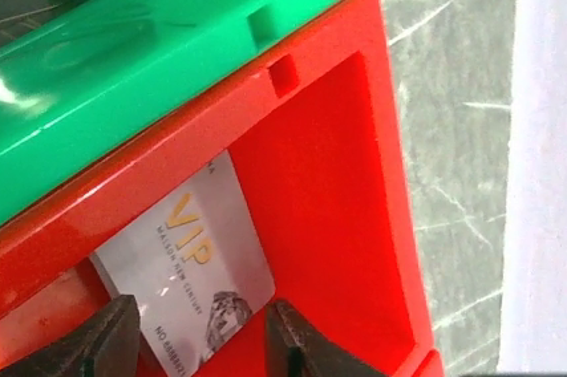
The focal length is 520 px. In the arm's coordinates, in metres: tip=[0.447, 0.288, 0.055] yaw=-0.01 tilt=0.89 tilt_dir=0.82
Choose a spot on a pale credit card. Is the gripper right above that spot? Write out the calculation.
Pale credit card: pixel (191, 263)
Where the gripper would land: (157, 277)
Error right in the image ≈ 0.014 m
Error up in the image ≈ 0.002 m
Image right, in the arm's axes = (cos(yaw), sin(yaw)) = (cos(-0.01), sin(-0.01)) = (1.000, -0.010)
Image up, in the arm's axes = (-sin(yaw), cos(yaw)) = (0.010, 1.000)
Move = error right × image right + error up × image up = 0.014 × (1.000, -0.010) + 0.002 × (0.010, 1.000) = (0.014, 0.002) m
Target = tip + move = (0.447, 0.288) + (0.014, 0.002) = (0.461, 0.290) m
Length of the move = √(0.014² + 0.002²) = 0.014 m
Lined up (within 0.02 m)? 0.014 < 0.02, so yes
